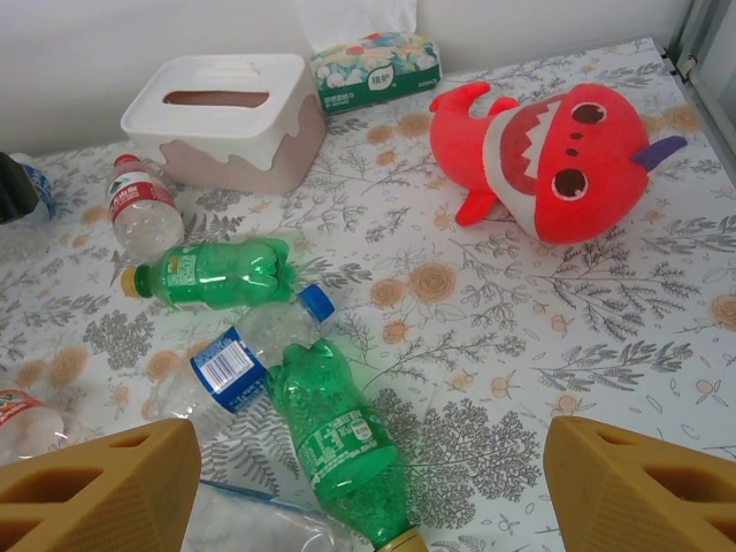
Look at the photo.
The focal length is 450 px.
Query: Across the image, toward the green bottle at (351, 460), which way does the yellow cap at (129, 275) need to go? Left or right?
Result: right
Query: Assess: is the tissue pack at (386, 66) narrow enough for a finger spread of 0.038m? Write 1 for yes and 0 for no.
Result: 0
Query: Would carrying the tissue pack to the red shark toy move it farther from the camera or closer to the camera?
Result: closer
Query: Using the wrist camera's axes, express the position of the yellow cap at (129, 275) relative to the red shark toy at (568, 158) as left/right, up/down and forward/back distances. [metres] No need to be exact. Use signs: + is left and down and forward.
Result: 0.36, 0.08, 0.09
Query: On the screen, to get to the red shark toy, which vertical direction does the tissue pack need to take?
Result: down
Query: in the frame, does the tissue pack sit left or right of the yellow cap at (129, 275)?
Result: right
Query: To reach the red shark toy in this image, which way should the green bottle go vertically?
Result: up
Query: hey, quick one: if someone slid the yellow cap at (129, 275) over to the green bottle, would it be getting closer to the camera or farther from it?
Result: closer
